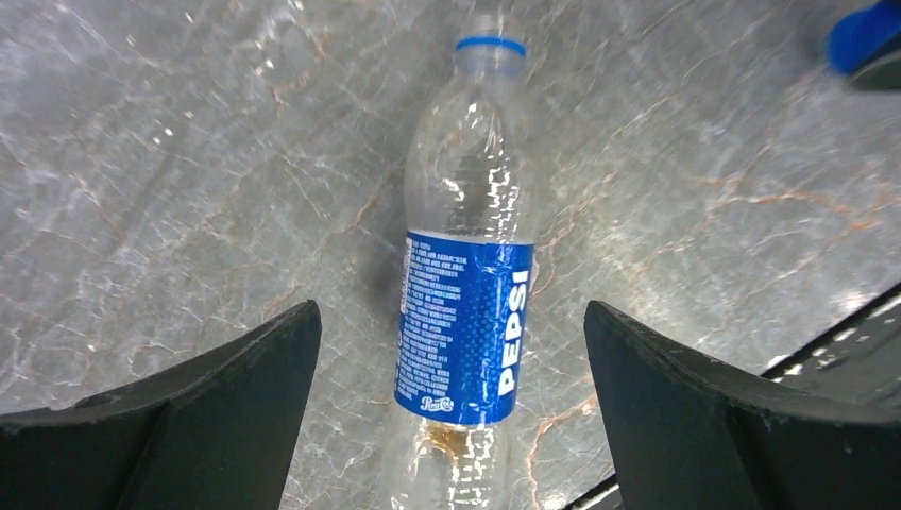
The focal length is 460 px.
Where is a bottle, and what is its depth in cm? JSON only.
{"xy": [471, 177], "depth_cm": 18.6}
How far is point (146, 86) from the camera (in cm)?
22.2
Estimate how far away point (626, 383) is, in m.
0.11
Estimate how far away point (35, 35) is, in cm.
21.7
